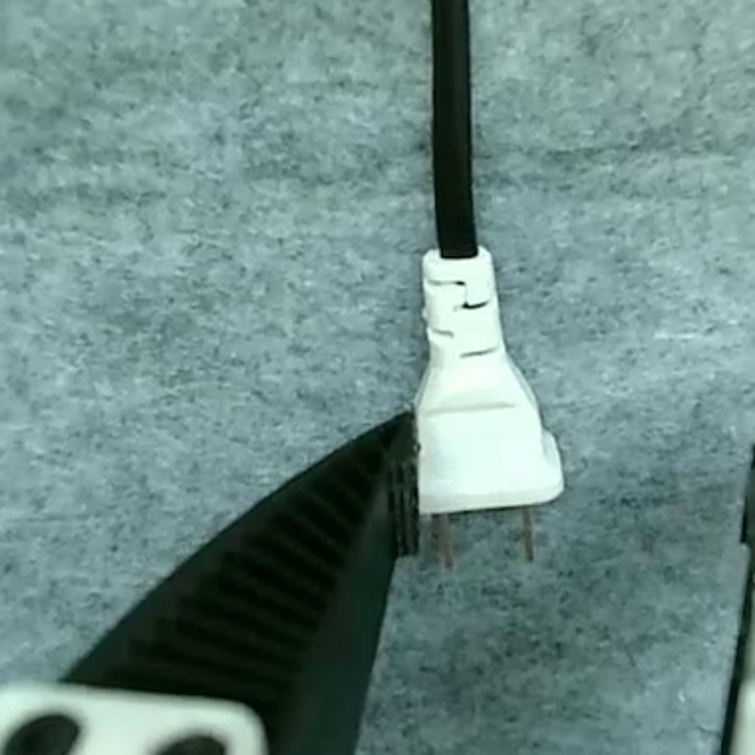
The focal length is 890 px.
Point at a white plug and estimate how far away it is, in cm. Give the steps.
Position in the image: (487, 450)
Endpoints: (480, 249), (492, 507)
Span in the image = √((492 - 480)² + (507 - 249)²) = 258 px
Physical span ≈ 3.6 cm
Distance = focal length · physical span / span in the image = 890 · 3.6 / 258 = 12.4 cm
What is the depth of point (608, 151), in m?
0.117
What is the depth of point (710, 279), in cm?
12.7
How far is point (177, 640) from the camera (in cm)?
8.7
